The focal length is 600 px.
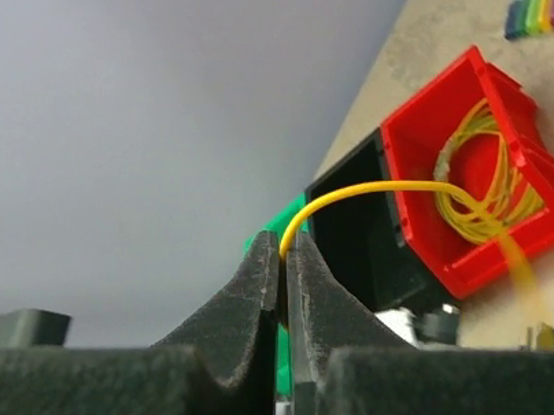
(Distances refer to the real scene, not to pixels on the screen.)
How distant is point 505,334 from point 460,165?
17.0cm

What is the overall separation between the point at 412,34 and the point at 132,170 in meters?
0.390

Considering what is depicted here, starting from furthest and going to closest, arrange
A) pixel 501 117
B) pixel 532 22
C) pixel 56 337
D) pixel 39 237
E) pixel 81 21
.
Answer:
pixel 39 237
pixel 81 21
pixel 532 22
pixel 501 117
pixel 56 337

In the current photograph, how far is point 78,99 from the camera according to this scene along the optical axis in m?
0.706

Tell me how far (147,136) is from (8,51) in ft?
0.604

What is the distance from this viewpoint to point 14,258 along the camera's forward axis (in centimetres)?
74.3

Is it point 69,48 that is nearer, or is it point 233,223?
point 69,48

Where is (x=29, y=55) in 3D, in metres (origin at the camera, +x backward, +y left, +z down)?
(-0.669, 0.279, -0.172)

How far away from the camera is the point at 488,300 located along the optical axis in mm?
505

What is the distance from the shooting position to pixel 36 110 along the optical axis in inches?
27.26

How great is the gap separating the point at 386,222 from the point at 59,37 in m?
0.422

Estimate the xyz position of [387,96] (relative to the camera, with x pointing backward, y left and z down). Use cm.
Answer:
(-72.7, -13.6, -13.7)

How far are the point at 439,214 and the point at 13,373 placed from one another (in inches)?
20.98

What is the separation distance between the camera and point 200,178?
798mm

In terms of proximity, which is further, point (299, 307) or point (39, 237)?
point (39, 237)

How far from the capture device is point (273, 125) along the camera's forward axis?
0.809 meters

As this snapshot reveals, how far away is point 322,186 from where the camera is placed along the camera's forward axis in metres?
0.636

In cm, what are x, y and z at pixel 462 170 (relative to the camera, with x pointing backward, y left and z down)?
(-56.8, -17.9, -3.6)

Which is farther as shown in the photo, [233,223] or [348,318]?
[233,223]

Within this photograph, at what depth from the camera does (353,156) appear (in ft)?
1.979

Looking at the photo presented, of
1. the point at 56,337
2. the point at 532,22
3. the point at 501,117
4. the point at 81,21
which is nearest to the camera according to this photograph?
the point at 56,337

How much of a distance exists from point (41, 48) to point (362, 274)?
1.437 feet

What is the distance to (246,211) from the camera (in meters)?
0.839
